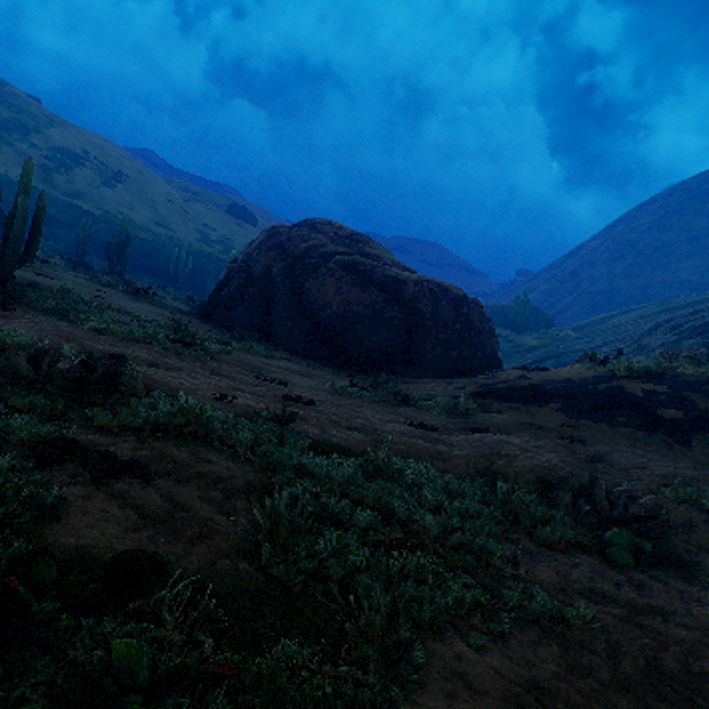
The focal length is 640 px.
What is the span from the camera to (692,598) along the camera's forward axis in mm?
6232

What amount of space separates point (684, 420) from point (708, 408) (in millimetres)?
738

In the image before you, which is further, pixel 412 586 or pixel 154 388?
pixel 154 388

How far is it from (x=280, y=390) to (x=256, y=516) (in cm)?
702

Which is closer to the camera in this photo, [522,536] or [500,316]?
[522,536]

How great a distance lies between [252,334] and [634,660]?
655 inches

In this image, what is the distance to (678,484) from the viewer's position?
10.3 metres

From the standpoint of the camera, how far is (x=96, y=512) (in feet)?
12.5

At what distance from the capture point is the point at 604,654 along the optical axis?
431 centimetres

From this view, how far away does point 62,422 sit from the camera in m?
5.52

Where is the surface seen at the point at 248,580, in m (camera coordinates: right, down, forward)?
(-0.64, 1.34, 3.61)

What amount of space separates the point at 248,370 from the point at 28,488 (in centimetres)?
933

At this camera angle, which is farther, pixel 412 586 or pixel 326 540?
pixel 326 540

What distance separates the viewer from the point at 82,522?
142 inches

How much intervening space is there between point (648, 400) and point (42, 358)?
12.9 metres

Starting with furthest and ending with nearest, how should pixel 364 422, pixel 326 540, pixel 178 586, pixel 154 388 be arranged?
pixel 364 422
pixel 154 388
pixel 326 540
pixel 178 586

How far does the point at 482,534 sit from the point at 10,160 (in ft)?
227

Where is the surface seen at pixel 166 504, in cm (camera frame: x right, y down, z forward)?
(-137, 109, 439)

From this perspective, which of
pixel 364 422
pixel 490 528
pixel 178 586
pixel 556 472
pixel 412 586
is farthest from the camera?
pixel 364 422

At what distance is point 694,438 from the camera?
13.9 m

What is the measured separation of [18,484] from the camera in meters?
3.57

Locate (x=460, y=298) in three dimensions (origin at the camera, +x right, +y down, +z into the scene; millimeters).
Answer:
(2904, -1515, 19681)

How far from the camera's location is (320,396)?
12.2m
